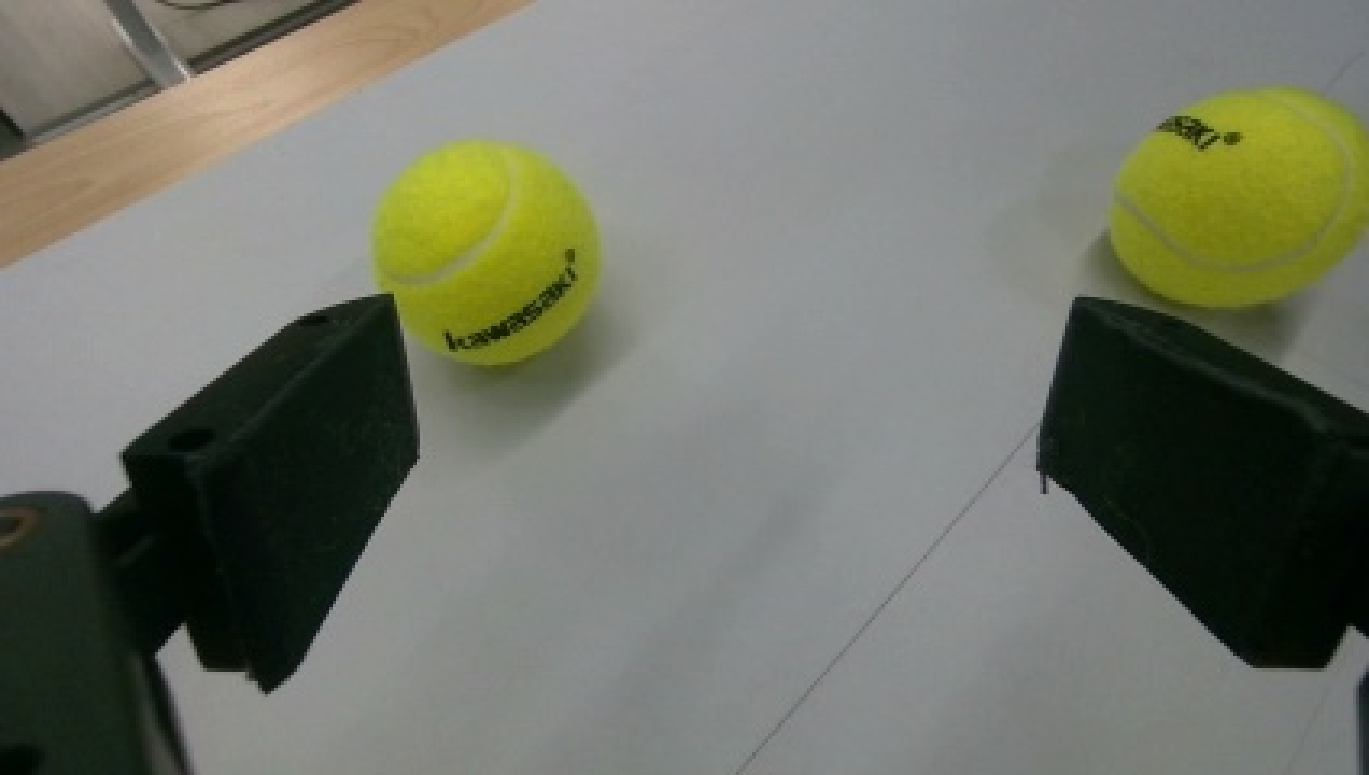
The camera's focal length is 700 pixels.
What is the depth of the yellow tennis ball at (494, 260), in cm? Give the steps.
Physical span ≈ 6.2 cm
Edges: (404, 170), (566, 332)
Apparent span = √((566 - 404)² + (332 - 170)²) = 229 px
Depth = focal length · physical span / apparent span = 700 · 6.2 / 229 = 19.0 cm
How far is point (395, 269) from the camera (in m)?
0.187
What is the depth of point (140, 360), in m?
0.232
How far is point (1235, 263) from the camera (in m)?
0.204
